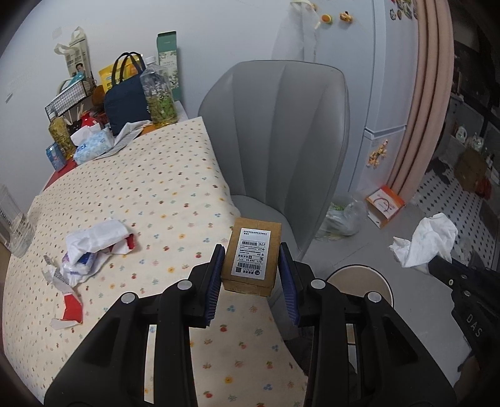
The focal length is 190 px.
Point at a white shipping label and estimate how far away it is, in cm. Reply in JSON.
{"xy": [250, 259], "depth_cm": 11.0}
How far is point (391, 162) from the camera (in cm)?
99.0
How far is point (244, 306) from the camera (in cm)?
16.6
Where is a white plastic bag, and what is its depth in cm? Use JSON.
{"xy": [296, 41], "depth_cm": 77.3}
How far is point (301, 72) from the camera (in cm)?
41.2
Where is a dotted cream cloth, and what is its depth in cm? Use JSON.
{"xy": [164, 185], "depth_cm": 30.8}
